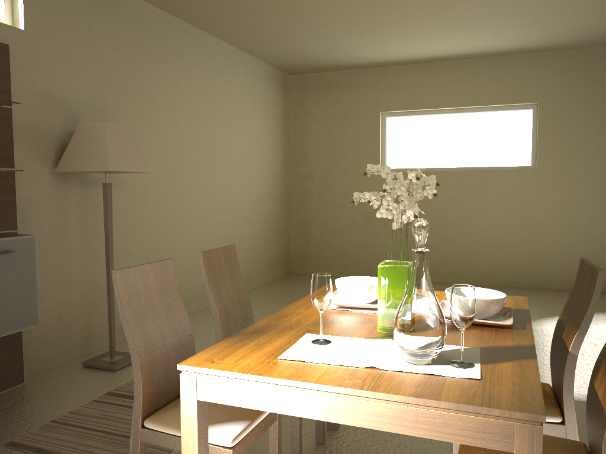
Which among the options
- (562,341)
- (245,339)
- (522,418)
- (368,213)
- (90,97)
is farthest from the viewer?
(368,213)

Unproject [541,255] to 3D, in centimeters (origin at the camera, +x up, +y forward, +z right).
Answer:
(-37, 672, 305)

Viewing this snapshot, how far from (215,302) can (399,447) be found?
3.92 feet

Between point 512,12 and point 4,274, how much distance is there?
15.9 ft

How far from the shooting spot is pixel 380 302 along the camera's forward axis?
6.16 ft

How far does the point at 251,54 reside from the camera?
258 inches

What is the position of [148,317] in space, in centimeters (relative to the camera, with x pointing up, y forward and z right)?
(-35, 201, -59)

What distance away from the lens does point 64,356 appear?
12.9ft

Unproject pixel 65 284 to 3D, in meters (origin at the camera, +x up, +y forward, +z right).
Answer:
(-0.43, 3.94, -1.78)

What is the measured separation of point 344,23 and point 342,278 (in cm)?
378

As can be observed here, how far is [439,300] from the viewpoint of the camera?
2431 millimetres

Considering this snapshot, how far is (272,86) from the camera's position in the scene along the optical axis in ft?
23.8

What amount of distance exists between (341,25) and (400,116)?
222cm

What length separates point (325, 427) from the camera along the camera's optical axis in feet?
9.45

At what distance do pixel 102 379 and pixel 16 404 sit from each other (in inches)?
21.9

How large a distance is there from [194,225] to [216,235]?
453 millimetres

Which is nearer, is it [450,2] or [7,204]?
[7,204]

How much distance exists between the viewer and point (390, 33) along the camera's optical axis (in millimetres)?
5720

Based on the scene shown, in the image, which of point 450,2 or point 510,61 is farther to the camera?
point 510,61

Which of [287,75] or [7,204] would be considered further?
[287,75]

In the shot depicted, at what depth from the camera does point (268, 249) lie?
725 centimetres

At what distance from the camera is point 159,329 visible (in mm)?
2044

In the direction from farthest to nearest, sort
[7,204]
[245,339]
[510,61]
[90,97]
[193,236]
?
[510,61]
[193,236]
[90,97]
[7,204]
[245,339]
